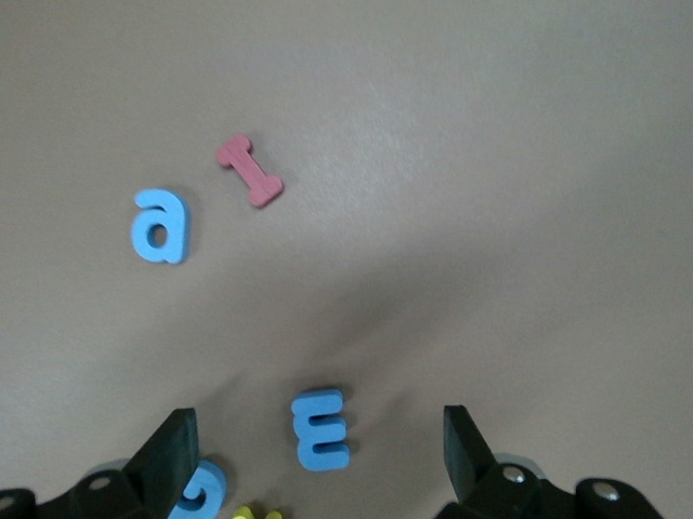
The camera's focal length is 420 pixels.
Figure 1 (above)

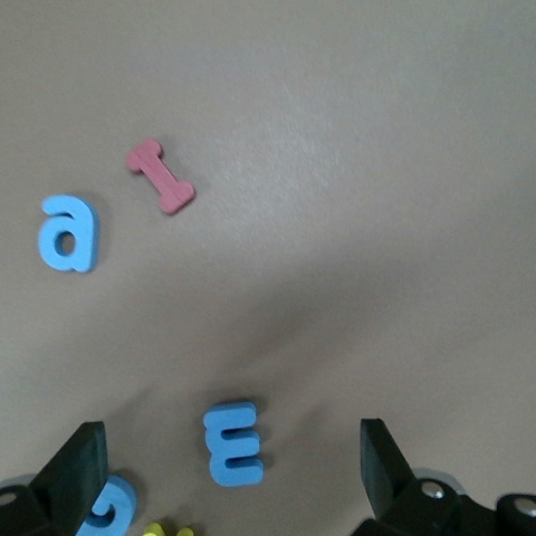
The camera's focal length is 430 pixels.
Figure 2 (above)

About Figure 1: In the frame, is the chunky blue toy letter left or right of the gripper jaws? left
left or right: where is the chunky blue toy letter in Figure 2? left
